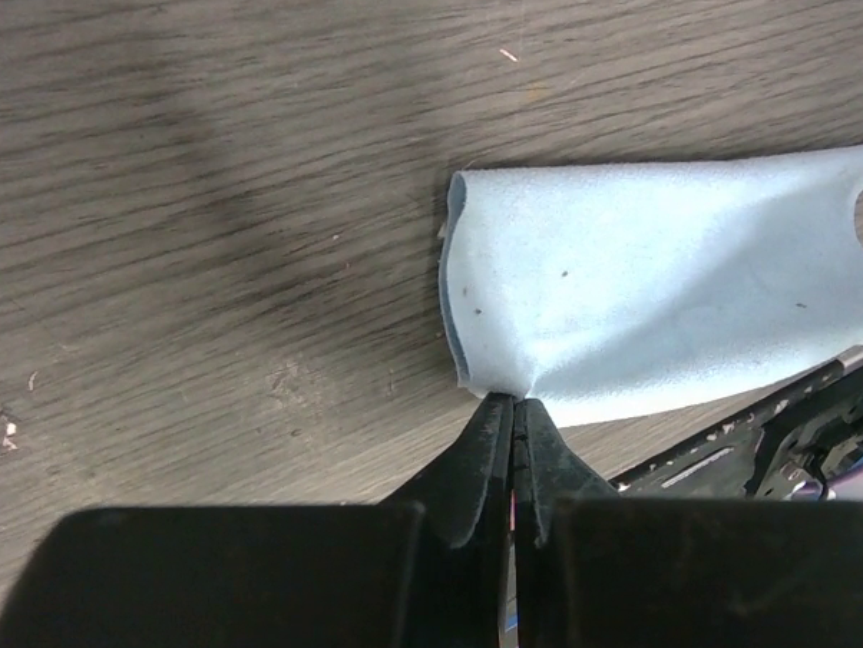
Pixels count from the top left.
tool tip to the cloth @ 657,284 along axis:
0.030 m
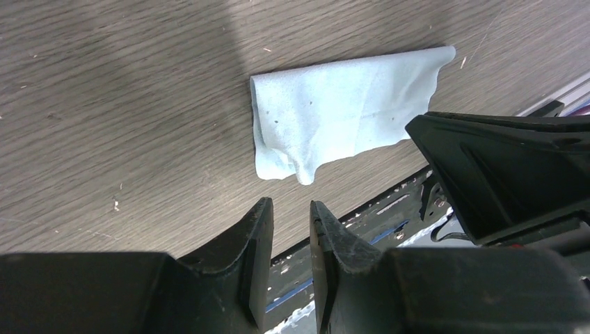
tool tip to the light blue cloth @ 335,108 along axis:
0.054 m
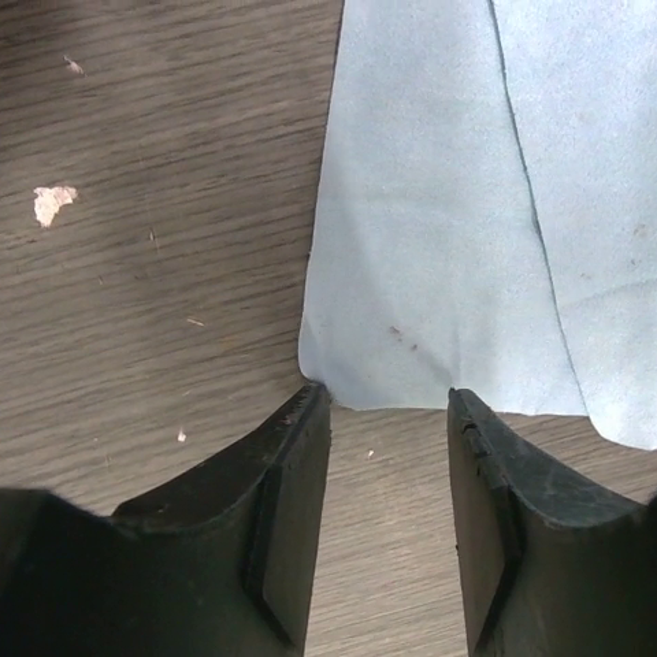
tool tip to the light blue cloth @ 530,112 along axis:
0.034 m
